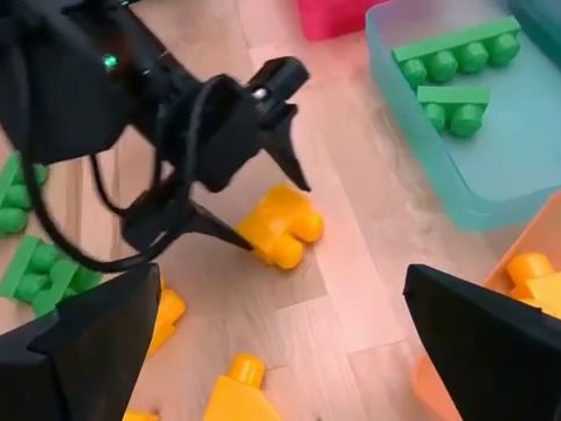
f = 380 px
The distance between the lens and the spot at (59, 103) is 16.8 cm.
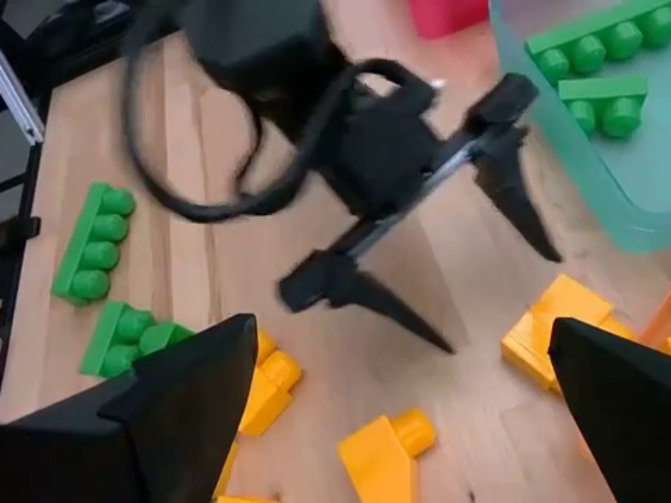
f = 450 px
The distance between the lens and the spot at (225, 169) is 48.3 cm.
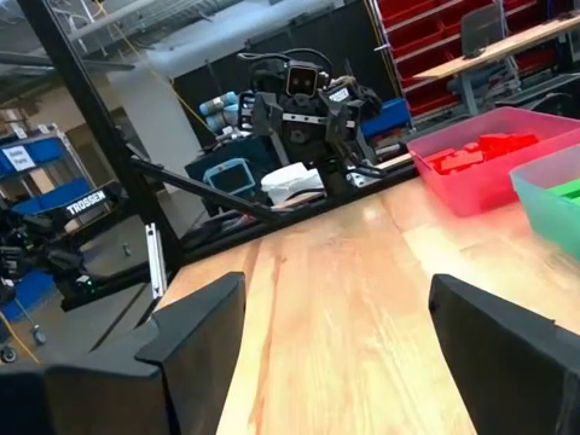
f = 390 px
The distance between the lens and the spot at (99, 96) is 72.1 cm.
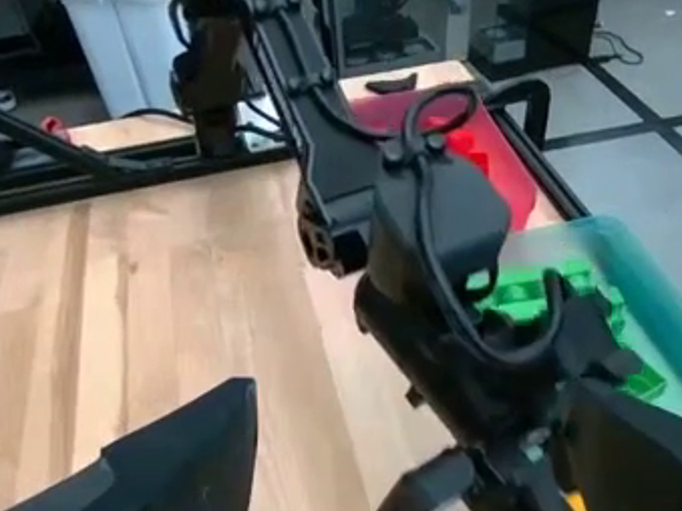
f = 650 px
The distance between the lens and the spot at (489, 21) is 262.0 cm.
